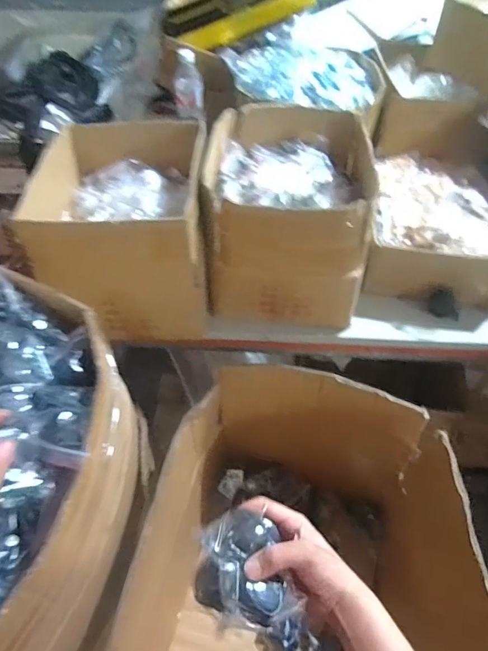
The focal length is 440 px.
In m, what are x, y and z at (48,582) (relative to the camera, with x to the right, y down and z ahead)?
(-0.173, 0.228, 0.387)

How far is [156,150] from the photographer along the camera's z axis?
903 millimetres

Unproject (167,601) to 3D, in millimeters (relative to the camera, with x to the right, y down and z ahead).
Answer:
(-147, 526, 831)

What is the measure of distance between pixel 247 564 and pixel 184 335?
0.40m

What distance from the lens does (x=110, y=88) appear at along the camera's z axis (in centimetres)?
132.6

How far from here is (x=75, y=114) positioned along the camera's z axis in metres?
1.24

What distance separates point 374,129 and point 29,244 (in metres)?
0.72

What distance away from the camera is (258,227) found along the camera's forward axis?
2.113ft

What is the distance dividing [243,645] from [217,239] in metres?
0.76

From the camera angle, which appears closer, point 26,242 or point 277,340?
point 26,242

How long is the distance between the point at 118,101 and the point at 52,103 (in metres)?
0.23

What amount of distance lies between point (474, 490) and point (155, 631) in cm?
105.8

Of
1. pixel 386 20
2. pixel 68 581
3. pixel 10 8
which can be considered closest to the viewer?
pixel 68 581

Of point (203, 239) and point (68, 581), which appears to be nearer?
point (68, 581)

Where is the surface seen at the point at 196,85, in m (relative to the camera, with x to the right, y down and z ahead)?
(-0.120, -0.601, 1.092)

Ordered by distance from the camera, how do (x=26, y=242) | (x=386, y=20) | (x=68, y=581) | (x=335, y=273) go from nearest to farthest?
(x=68, y=581), (x=26, y=242), (x=335, y=273), (x=386, y=20)

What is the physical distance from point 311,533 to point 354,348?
38.3 cm

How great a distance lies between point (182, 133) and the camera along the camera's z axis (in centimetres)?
90.2

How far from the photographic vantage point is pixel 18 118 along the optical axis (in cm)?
124.0

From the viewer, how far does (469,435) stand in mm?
1346

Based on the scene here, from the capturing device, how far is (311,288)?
70.2 centimetres

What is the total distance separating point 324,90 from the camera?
864mm

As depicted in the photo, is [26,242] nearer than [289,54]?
Yes
